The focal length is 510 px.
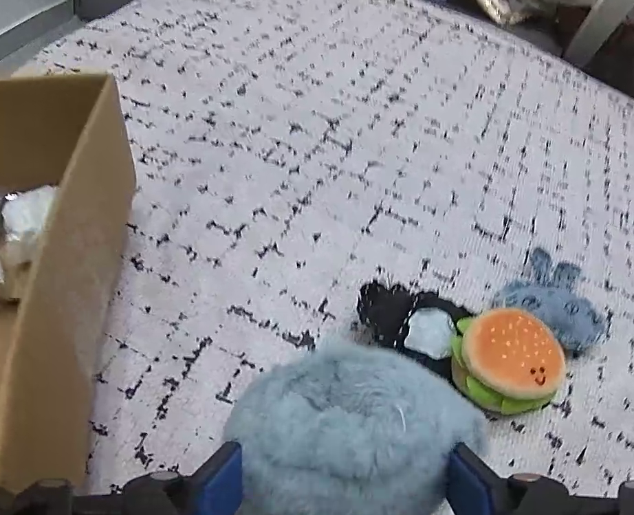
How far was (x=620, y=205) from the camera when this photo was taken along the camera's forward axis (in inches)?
14.75

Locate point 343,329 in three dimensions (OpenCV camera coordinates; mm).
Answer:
(13, 36, 259)

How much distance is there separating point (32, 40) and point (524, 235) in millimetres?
1559

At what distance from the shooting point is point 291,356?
246mm

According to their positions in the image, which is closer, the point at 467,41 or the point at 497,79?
the point at 497,79

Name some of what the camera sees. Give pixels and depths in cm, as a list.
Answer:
- box [29,299]: 14.2 cm
- bed [353,134]: 36.7 cm
- fluffy toy [346,457]: 14.0 cm
- burger [511,357]: 21.5 cm

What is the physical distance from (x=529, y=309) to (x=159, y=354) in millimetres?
196

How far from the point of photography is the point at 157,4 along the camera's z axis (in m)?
0.465

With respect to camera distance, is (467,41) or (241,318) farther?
(467,41)

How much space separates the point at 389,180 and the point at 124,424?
0.734 ft

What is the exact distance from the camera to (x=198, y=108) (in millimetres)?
363

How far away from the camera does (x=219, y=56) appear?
42.2 centimetres

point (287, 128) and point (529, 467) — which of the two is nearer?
point (529, 467)

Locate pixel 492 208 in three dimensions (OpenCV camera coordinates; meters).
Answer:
(0.119, -0.035, 0.335)

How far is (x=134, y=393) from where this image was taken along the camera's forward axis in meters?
0.227

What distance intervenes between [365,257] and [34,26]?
4.985 ft

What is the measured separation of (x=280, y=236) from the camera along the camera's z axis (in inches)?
11.49

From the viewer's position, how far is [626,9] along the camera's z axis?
559 mm
